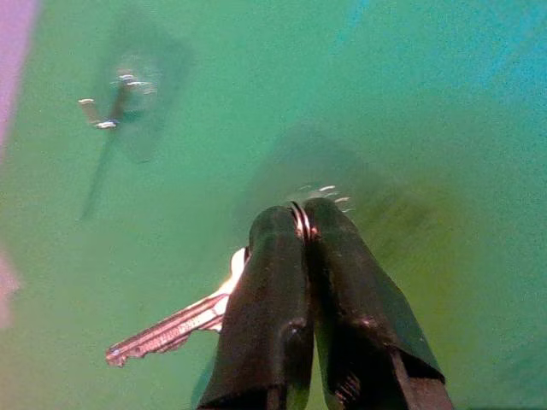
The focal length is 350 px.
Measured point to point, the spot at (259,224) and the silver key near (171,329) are 1.7 in apart.
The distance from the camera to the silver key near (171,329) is 3.9 in.
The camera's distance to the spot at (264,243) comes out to 2.9 in.
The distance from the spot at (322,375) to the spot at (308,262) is 0.9 in.
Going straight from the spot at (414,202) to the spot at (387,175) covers 0.5 in.
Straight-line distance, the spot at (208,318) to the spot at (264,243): 1.5 in.
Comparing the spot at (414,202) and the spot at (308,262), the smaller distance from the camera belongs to the spot at (308,262).
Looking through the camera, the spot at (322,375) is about 2.8 in away.
